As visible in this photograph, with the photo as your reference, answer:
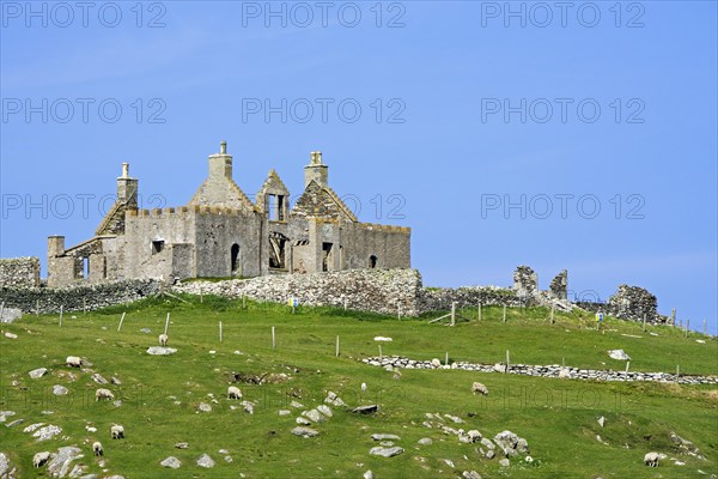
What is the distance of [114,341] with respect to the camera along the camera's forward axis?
7300cm

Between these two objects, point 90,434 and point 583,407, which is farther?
point 583,407

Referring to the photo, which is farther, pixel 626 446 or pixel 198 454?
pixel 626 446

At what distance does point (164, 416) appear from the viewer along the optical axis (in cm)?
6194

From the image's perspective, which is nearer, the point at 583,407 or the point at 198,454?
the point at 198,454

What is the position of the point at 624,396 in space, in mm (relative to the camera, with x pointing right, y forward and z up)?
(12116, 77812, -7193)

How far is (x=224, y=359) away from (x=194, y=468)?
49.6ft

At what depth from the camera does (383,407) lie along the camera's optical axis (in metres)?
65.8

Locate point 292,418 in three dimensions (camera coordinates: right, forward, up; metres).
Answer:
(-2.42, 61.97, -6.51)

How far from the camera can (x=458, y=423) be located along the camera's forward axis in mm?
64938

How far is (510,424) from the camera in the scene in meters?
66.7

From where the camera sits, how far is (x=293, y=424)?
61.2 m

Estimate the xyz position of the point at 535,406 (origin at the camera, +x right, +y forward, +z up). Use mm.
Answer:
(7278, 70188, -6883)

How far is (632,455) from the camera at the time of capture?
64938 mm

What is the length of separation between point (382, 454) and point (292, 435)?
11.8 feet

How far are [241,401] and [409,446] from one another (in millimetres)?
7597

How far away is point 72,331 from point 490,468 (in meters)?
24.8

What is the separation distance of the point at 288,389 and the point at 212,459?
34.4ft

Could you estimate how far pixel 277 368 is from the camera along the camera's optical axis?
2746 inches

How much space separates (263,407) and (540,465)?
34.5 feet

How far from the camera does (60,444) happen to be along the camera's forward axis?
2263 inches
